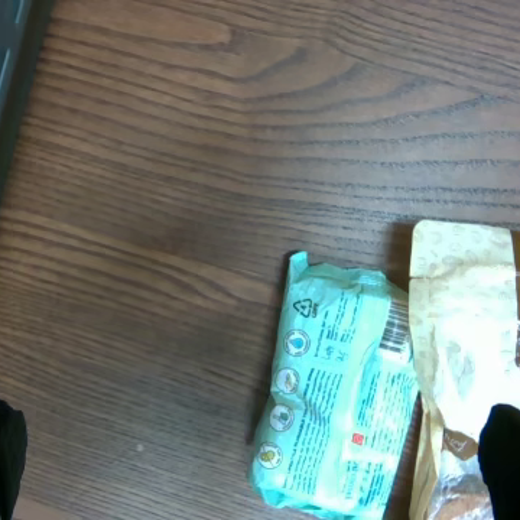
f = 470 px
[request] In the camera's view, would moving the gripper a little to the right bring it sideways nearer to the barcode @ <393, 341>?
[reply] Yes.
[request] From the middle of the image, which direction, left or right, should a sideways sweep go so that it meets the barcode on its way to the border?
[reply] Right.
[request] Counting pixel rows from the top of the image, which of the barcode or the teal packet @ <332, 431> has the lower row index?
[reply] The barcode.
